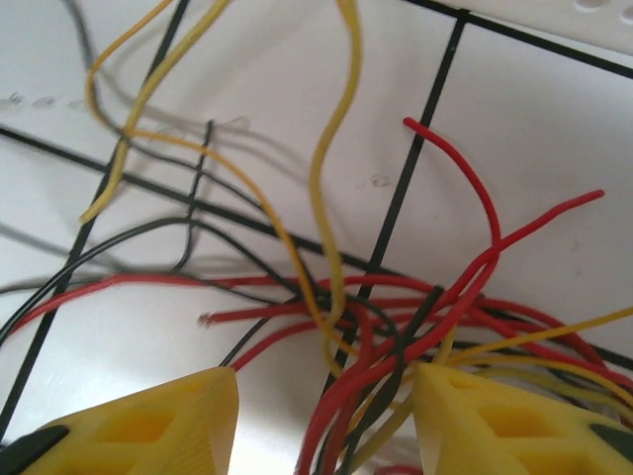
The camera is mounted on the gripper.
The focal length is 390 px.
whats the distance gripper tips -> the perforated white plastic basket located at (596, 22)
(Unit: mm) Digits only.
161
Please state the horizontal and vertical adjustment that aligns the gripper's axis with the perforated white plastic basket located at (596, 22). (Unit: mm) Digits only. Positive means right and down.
[101, -81]
